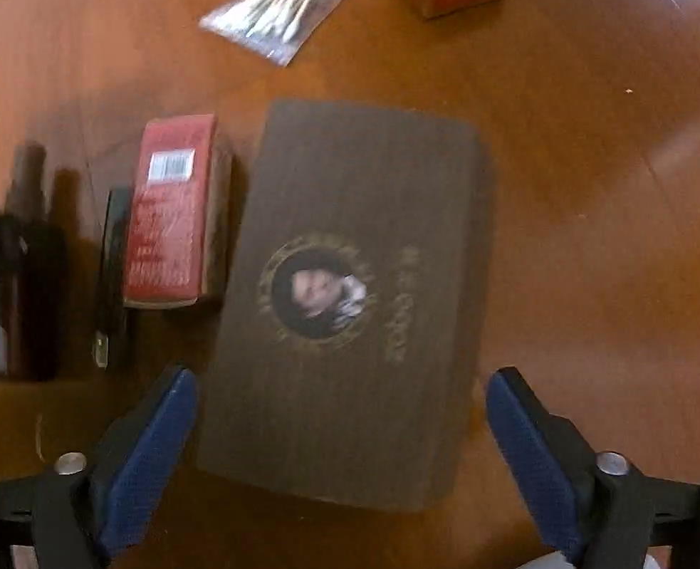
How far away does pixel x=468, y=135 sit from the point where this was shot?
About 13.3 cm.
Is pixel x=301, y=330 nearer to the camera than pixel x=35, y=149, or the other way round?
It's pixel x=301, y=330.
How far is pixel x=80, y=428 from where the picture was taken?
I'd estimate 16.5 cm.
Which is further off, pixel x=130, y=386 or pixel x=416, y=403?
The more distant is pixel x=130, y=386.
